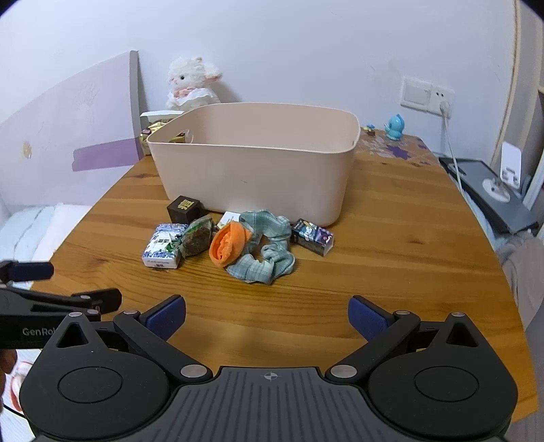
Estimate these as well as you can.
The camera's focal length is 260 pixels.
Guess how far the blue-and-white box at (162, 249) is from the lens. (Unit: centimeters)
29
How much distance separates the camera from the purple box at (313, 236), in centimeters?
29
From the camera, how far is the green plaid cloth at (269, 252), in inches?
11
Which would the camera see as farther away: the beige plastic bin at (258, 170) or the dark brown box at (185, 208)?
dark brown box
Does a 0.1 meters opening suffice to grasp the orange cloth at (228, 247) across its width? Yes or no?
yes
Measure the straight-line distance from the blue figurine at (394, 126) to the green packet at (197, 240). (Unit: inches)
22
